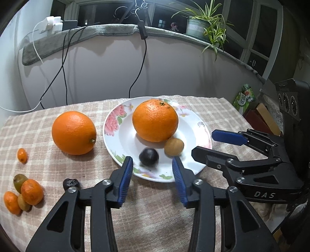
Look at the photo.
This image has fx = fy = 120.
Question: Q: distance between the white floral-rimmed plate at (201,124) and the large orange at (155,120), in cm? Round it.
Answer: roughly 10 centimetres

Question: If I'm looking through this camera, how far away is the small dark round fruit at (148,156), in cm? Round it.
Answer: roughly 14 centimetres

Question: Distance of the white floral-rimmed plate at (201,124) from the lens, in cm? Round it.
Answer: roughly 21 centimetres

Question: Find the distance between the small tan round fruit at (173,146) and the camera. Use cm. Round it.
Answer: roughly 17 centimetres

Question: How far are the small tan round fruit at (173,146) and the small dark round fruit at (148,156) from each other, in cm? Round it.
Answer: roughly 4 centimetres

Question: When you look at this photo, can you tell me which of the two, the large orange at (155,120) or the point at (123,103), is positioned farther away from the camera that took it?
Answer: the point at (123,103)

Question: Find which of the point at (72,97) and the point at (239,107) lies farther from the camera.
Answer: the point at (239,107)

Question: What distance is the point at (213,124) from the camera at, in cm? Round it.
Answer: roughly 28 centimetres

